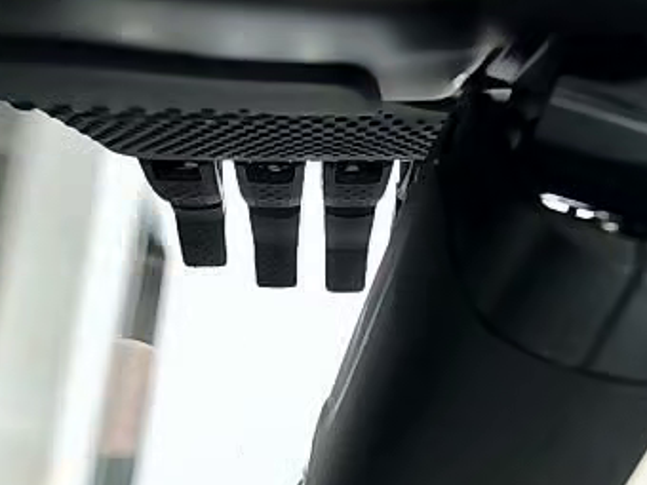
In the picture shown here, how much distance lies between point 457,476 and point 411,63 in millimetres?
48

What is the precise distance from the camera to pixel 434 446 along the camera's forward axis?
0.223ft

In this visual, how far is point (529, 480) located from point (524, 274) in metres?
0.028

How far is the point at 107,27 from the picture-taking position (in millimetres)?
54

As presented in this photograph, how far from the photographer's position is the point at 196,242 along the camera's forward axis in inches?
6.64

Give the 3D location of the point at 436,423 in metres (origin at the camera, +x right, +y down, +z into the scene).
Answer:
(0.013, 0.021, 0.066)

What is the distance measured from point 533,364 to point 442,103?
0.112 ft

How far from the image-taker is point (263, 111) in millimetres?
67

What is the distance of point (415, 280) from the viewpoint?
0.064 metres

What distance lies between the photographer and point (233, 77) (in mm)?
60

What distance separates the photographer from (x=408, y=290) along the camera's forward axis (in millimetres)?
65

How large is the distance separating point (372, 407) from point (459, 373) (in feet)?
0.047

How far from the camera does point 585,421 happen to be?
0.204 ft

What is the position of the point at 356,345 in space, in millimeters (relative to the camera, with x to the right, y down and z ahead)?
(4, 14, 76)

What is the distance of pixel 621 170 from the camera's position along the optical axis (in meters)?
0.056

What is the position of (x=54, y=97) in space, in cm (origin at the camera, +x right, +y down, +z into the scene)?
(-3.0, -1.6, 6.5)

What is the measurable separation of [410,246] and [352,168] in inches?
3.18

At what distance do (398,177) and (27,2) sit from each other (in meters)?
0.104
